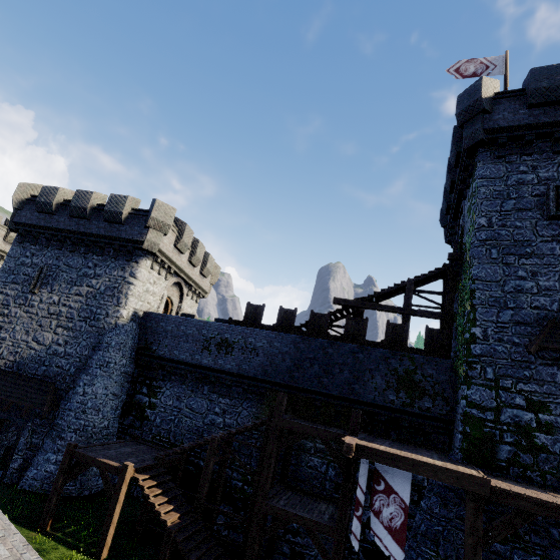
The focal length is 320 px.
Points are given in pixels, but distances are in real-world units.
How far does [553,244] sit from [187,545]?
703 inches

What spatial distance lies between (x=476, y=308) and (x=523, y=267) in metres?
2.39

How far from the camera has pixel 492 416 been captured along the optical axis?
1159 centimetres

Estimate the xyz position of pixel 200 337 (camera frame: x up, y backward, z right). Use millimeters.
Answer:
(-3397, -18445, -4648)

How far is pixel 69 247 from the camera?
20565 millimetres

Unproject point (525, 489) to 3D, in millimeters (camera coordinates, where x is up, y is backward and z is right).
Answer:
(-6139, -9186, 7145)

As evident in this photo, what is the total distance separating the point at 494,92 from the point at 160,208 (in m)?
18.5

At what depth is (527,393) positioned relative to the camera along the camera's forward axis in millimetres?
11496

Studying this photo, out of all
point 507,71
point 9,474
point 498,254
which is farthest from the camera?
point 507,71

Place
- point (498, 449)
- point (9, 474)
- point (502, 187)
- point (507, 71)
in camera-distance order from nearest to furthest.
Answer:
point (498, 449), point (502, 187), point (9, 474), point (507, 71)

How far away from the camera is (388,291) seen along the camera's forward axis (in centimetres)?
1803

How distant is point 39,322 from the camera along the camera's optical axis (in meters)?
19.0

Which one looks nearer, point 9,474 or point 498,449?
point 498,449

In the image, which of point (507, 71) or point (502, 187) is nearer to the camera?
point (502, 187)

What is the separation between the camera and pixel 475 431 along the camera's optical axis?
38.0ft

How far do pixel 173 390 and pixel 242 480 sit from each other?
6.28 m

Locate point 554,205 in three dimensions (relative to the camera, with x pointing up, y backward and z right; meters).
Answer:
(2.93, -13.37, 11.05)

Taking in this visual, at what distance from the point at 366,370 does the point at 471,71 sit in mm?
17403

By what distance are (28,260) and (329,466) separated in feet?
72.1

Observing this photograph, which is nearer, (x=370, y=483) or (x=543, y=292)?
(x=543, y=292)

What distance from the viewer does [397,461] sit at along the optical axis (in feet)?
31.3

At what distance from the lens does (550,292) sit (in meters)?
12.4

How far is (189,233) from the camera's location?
74.9 ft
